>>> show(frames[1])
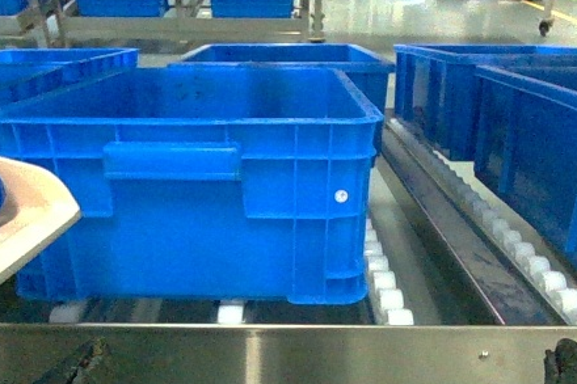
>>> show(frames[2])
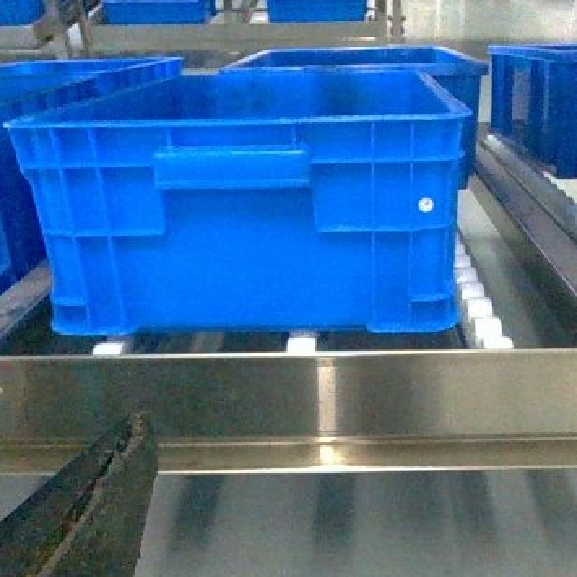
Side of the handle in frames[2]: left.
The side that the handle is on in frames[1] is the left.
